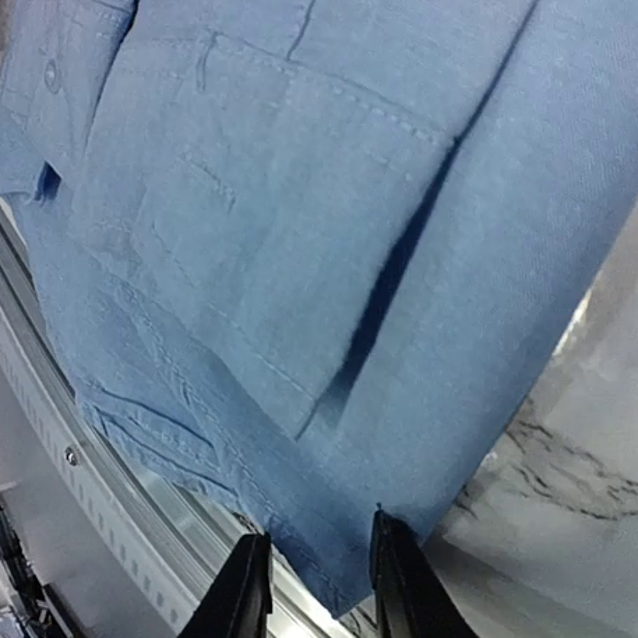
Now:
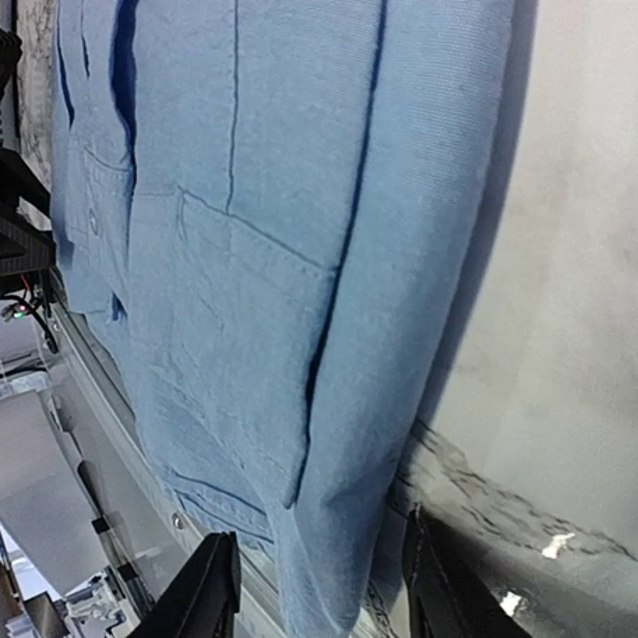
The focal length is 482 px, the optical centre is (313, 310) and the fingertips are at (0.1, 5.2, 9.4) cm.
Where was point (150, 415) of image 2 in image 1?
[77, 314]
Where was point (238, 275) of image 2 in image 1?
[287, 134]
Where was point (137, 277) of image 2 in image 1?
[102, 139]
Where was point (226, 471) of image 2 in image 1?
[174, 391]
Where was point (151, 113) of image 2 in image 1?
out of view
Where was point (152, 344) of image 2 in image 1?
[105, 223]
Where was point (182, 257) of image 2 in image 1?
[186, 114]
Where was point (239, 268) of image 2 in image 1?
[293, 125]
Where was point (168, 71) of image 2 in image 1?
out of view
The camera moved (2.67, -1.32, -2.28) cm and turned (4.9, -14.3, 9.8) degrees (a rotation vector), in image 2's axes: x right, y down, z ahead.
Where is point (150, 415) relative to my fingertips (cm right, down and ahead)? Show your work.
Match in image 1: (77, 314)
Lens distortion: large, but it has little effect on this depth
With the camera's turn undone = (77, 314) rotated by (-4.9, 14.3, -9.8) degrees = (218, 381)
Parallax in x = 218 − 150 = 68 px
Pixels from centre = 218 − 313 = -95 px
Depth = (focal length × move right − pixels from centre × move ahead) / parallax = (482 × 2.67 − (-95) × (-2.28)) / 68 = (1286.94 − 216.6) / 68 = 1070.34 / 68 = 15.7 cm
Right of the camera ≈ -5.6 cm
Down from the camera ≈ 3.6 cm
Offset = (right, down, depth) − fingertips = (-5.6, 3.6, 15.7) − (0.1, 5.2, 9.4) = (-5.7, -1.6, 6.3) cm
Would the fingertips close on that exact spot? no
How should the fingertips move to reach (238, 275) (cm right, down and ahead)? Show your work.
Match in image 1: (287, 134)
Lens distortion: small
With the camera's turn undone = (287, 134) rotated by (-4.9, 14.3, -9.8) degrees = (381, 174)
Parallax in x = 381 − 238 = 143 px
Pixels from centre = 381 − 313 = 68 px
Depth = (focal length × move right − pixels from centre × move ahead) / parallax = (482 × 2.67 − 68 × (-2.28)) / 143 = (1286.94 − (-155.04)) / 143 = 1441.98 / 143 = 10.1 cm
Right of the camera = (x − centre x) × depth / focal length = (238 − 313) × 10.1 / 482 = -1.6 cm
Down from the camera = (y − centre y) × depth / focal length = (275 − 310) × 10.1 / 482 = -0.7 cm
Offset = (right, down, depth) − fingertips = (-1.6, -0.7, 10.1) − (0.1, 5.2, 9.4) = (-1.7, -5.9, 0.7) cm
Would the fingertips close on that exact spot? no
